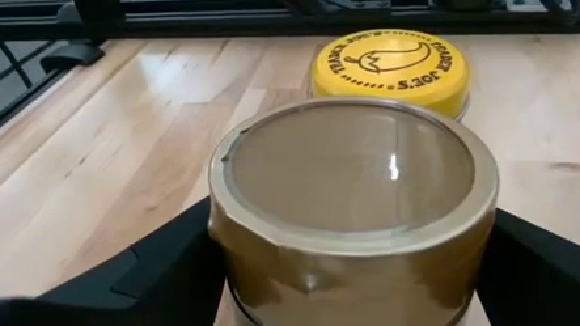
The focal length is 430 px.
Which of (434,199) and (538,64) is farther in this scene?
(538,64)

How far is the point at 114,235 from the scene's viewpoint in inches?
9.32

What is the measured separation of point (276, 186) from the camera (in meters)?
0.08

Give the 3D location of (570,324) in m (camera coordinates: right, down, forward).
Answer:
(0.045, 0.026, 0.067)

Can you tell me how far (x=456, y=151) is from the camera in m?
0.09

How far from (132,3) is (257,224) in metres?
0.47

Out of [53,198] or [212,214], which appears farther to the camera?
[53,198]

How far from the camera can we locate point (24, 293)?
21.4cm

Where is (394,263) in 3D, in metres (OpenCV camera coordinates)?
(0.017, 0.016, 0.068)

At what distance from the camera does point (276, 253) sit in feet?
0.23

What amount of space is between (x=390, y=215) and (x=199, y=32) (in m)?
0.39

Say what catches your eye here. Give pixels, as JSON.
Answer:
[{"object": "tan-lidded glass jar", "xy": [354, 219]}]

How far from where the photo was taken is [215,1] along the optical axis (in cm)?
44.8

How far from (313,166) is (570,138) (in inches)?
9.15

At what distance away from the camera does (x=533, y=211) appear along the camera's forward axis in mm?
212

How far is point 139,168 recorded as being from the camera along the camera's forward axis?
27.9 cm

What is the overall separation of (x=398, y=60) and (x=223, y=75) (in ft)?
0.84

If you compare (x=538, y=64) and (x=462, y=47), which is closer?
(x=538, y=64)
